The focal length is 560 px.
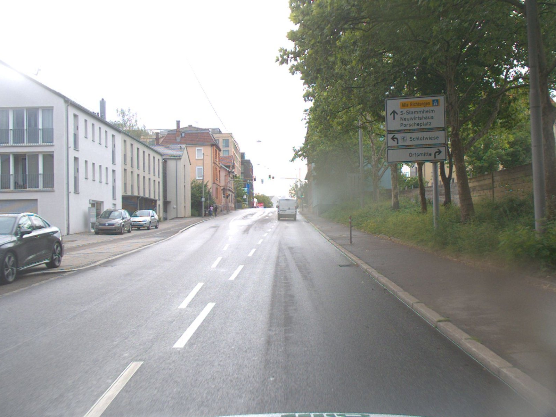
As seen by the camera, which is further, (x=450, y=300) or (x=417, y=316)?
(x=450, y=300)

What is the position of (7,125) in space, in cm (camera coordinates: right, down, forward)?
(-1710, -499, 3601)

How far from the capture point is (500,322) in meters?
6.90

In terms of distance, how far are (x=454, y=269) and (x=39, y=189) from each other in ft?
99.5

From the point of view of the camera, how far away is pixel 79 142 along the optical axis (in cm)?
3828

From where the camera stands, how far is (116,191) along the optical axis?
46413 millimetres

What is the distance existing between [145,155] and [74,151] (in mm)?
26985

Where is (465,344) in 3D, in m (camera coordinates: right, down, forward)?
(2.10, 1.46, 6.23)

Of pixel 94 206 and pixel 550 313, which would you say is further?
pixel 94 206

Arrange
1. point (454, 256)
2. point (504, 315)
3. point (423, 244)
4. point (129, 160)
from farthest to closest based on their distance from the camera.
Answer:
point (129, 160)
point (423, 244)
point (454, 256)
point (504, 315)

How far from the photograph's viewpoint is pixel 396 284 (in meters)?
10.5

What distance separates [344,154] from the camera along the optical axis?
52563mm

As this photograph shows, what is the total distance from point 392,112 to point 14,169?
26.6 meters

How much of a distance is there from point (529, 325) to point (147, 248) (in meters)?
16.7

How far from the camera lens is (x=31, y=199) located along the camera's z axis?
117ft

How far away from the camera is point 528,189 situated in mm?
20099

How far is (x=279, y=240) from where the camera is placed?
2555 cm

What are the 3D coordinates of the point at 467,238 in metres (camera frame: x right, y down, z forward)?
(5.48, 0.83, 16.09)

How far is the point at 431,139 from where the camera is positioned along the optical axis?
1860 cm

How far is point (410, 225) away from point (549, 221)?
10.9 meters

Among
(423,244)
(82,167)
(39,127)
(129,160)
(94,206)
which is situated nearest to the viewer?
(423,244)

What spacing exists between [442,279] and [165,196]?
67228 mm

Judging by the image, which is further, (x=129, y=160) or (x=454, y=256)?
(x=129, y=160)
